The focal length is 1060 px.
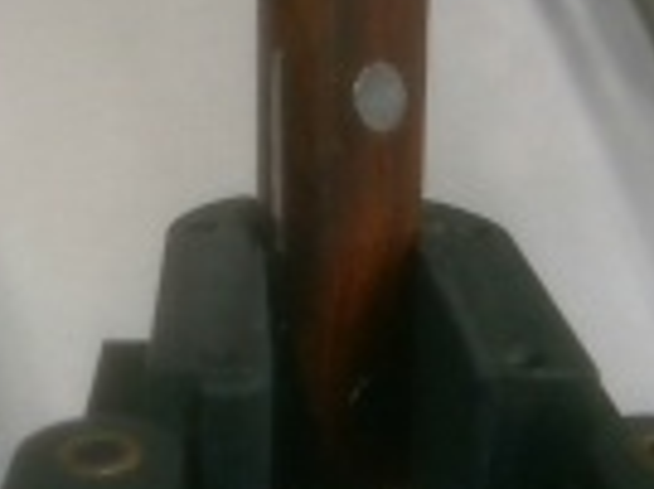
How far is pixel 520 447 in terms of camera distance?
0.246ft

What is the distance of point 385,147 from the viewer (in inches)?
3.42

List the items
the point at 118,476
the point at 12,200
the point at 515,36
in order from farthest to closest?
the point at 515,36 > the point at 12,200 > the point at 118,476

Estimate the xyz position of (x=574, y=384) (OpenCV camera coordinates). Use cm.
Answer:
(1.7, 1.0, 7.5)

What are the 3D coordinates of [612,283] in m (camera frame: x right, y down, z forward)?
(0.056, 0.008, 0.215)

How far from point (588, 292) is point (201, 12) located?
0.093 m

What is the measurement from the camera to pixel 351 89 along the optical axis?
0.278 feet

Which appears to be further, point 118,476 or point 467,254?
point 467,254

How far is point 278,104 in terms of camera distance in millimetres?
87

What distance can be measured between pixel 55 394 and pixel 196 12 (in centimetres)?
7.8

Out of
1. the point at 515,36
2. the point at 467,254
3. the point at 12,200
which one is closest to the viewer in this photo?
the point at 467,254

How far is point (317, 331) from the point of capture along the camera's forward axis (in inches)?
3.52

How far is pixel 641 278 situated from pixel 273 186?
0.145 meters

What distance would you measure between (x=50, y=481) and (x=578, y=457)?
0.116 ft

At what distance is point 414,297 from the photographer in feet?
0.297

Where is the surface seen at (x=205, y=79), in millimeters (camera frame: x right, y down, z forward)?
(-23, -30, 193)

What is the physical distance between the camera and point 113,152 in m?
0.181

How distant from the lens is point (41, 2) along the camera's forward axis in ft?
0.606

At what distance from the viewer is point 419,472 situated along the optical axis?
90 mm

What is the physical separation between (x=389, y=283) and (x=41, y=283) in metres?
0.094

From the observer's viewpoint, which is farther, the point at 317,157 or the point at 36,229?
the point at 36,229

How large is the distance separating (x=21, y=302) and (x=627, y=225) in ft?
0.406

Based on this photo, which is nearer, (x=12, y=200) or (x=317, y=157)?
(x=317, y=157)
